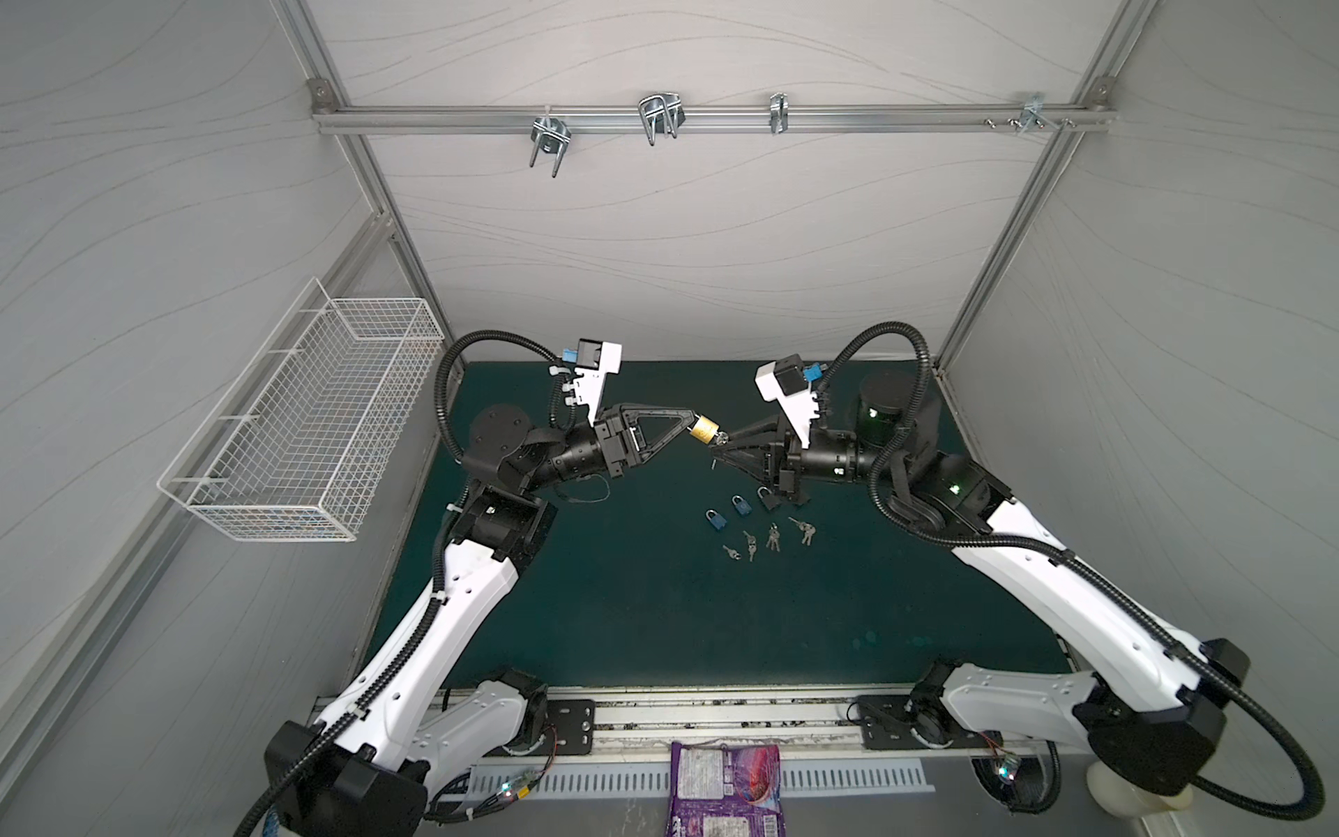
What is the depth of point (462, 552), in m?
0.492
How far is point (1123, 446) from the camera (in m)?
0.776
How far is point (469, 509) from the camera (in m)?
0.536
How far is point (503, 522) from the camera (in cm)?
51.5
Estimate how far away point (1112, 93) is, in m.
0.797
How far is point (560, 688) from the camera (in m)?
0.791
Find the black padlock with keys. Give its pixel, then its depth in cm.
(771, 501), 100.0 cm
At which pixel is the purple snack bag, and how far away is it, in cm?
(710, 786), 68.8 cm
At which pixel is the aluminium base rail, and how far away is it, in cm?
(636, 721), 76.6 cm
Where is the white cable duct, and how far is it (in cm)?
(486, 785), 70.9 cm
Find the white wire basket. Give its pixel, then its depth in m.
(294, 450), 0.688 m
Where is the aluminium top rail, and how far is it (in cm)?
(326, 116), 78.2 cm
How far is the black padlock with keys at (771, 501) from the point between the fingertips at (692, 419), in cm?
49.0
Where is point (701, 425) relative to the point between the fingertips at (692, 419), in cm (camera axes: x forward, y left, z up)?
0.1, -1.1, -0.6
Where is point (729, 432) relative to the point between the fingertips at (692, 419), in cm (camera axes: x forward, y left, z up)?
1.0, -4.2, -1.5
